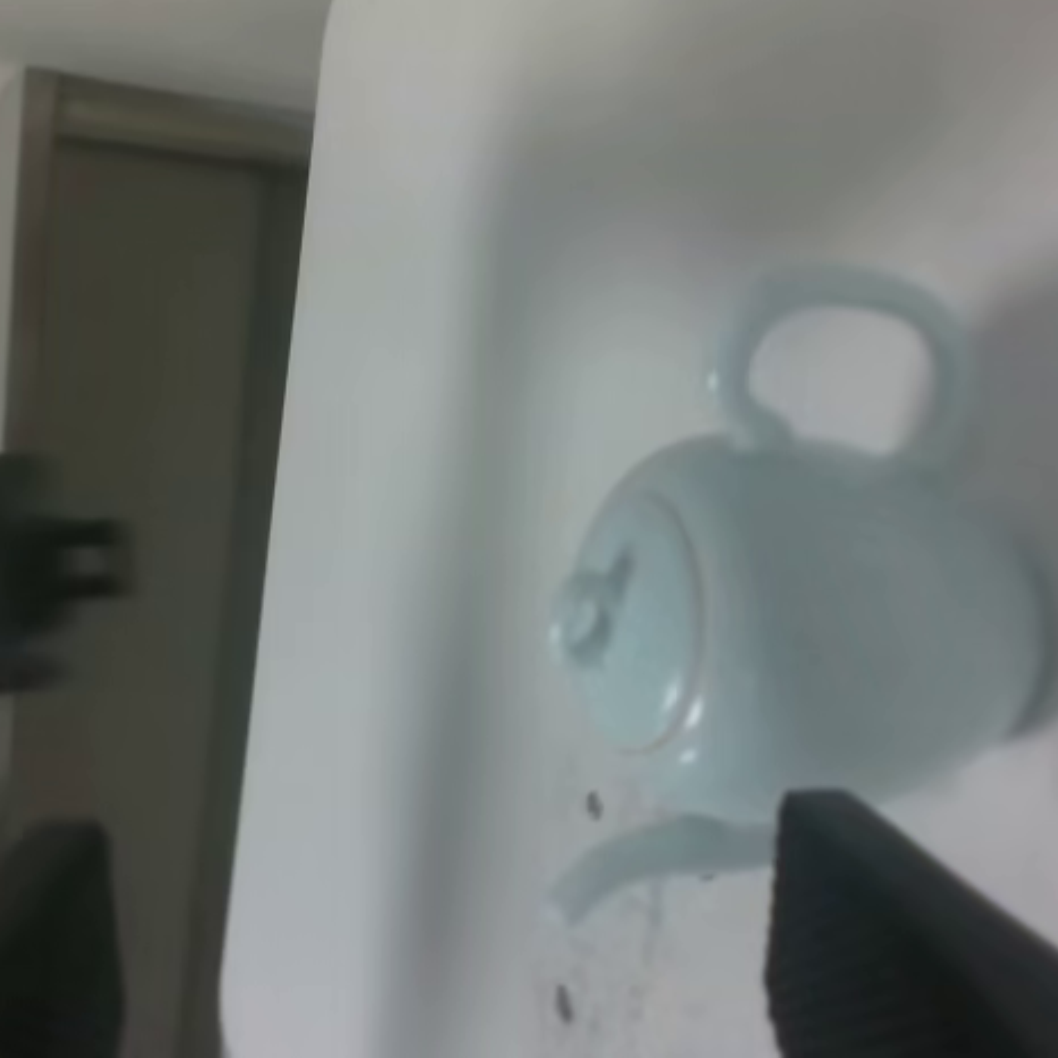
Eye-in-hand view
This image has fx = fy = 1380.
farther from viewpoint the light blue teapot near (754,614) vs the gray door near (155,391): gray door
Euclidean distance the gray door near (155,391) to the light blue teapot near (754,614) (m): 0.85
